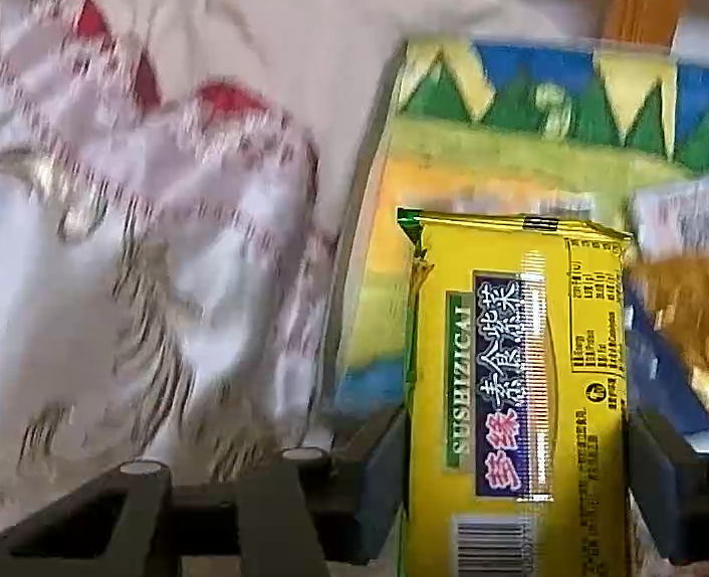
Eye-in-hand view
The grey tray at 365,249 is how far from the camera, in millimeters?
380 mm
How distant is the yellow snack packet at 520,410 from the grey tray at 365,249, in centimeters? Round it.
24 cm
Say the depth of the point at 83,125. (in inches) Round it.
14 in
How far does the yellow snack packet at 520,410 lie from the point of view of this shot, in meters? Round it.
0.15 m
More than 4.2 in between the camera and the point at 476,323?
yes
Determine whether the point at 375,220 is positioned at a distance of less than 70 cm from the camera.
yes
